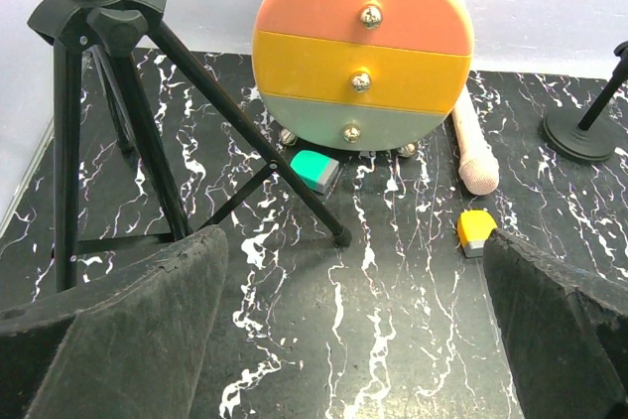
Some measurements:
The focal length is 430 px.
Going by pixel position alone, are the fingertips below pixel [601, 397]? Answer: no
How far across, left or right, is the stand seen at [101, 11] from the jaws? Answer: 0.128 metres left
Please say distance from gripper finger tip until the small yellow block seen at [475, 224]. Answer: roughly 0.375 metres
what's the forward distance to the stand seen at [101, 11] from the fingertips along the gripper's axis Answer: roughly 0.122 metres
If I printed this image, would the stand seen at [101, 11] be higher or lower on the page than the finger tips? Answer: higher
